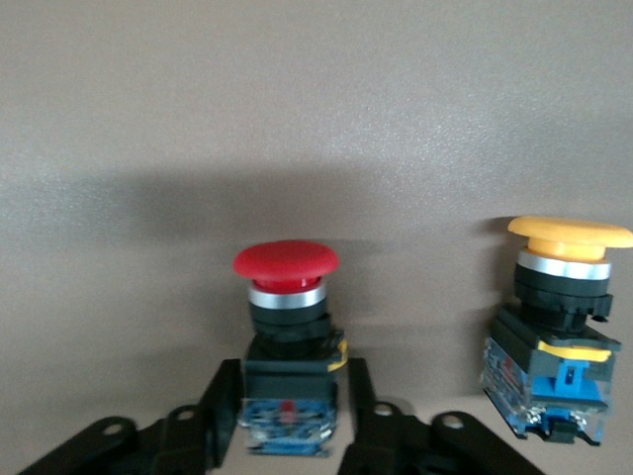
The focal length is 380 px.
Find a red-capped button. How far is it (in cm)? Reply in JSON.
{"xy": [282, 266], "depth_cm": 12.9}
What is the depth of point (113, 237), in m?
0.159
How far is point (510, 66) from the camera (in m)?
0.144
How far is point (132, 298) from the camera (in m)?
0.163
